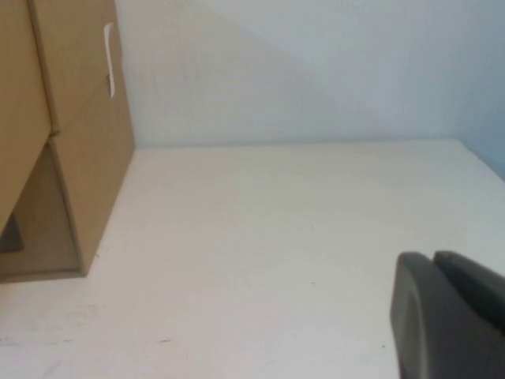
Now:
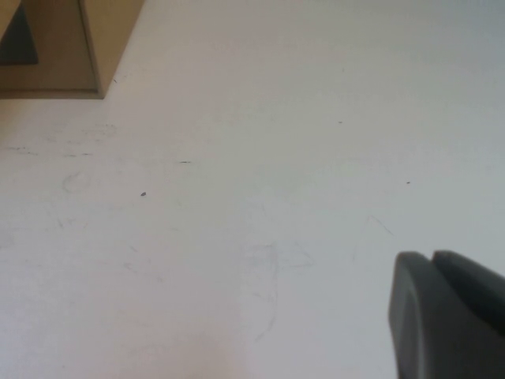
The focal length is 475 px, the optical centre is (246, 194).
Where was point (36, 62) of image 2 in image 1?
[22, 249]
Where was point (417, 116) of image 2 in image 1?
[384, 272]
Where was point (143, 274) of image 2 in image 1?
out of view
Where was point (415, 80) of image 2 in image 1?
[379, 234]
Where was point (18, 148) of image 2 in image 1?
[1, 339]
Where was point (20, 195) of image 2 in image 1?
out of view
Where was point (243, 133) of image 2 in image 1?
[221, 302]
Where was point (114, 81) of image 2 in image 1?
[97, 256]
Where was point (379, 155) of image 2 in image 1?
[353, 318]
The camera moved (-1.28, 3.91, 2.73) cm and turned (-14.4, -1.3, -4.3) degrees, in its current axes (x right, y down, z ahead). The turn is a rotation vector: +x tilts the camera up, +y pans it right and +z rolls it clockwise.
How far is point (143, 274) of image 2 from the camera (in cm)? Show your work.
In image 1: out of view, so can't triangulate
Estimated depth ≈ 28.7 cm
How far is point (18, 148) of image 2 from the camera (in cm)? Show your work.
In image 1: (1, 339)
Lens distortion: small
Corrected for the turn = (1, 339) rotated by (14.4, 1.3, 4.3) degrees = (18, 197)
Parallax in y = 197 - 148 = 49 px
Pixels from centre = 197 - 194 = 3 px
Depth = (focal length · move down - pixels from centre · move ahead) / parallax = (475 · 3.91 - 3 · 2.73) / 49 = (1857.25 - 8.19) / 49 = 1849.06 / 49 = 37.7 cm
